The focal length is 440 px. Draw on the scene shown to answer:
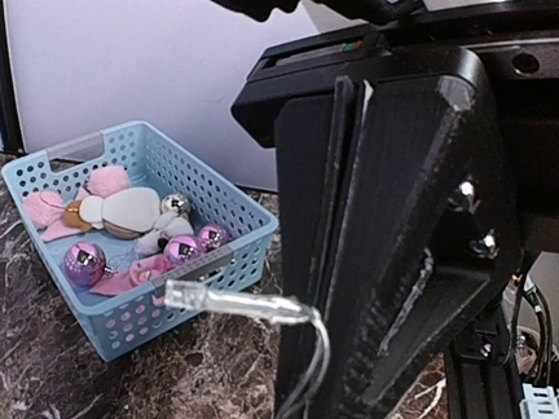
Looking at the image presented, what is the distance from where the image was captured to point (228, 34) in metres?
0.58

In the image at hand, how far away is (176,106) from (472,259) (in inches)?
24.16

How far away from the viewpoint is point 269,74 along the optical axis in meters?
0.12

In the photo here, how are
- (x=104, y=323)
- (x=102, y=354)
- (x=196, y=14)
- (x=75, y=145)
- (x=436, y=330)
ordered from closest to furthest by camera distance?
(x=436, y=330), (x=104, y=323), (x=102, y=354), (x=75, y=145), (x=196, y=14)

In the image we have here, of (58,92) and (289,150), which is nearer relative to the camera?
(289,150)

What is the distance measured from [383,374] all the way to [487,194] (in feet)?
0.15

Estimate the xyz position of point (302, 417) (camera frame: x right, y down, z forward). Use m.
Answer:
(0.004, 0.041, 0.082)

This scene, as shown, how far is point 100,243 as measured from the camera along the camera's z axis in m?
0.50

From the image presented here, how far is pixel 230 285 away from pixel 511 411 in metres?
0.31

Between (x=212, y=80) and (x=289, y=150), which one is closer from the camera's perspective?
(x=289, y=150)

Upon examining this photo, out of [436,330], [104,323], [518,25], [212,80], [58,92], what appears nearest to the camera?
[518,25]

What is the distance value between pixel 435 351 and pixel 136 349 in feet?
1.14

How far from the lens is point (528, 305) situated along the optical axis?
18.18 inches

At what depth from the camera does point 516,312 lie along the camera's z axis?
0.43 metres

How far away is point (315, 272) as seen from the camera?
88 mm

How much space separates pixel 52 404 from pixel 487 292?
36.6 cm

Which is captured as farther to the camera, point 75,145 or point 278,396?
point 75,145

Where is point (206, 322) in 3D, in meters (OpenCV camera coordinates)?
(-0.072, 0.111, 0.423)

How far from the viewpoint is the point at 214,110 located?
0.65 meters

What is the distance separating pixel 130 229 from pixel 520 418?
0.47 m

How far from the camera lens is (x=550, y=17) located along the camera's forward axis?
73 millimetres

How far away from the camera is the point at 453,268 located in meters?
0.11

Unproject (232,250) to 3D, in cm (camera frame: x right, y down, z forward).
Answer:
(-4.2, 3.6, 38.9)
